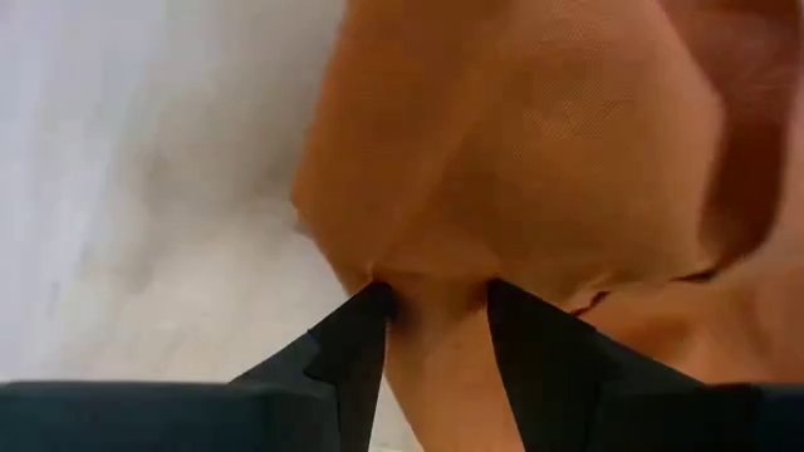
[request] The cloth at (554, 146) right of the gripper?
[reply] yes
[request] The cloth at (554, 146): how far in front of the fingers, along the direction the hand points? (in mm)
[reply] approx. 7 millimetres
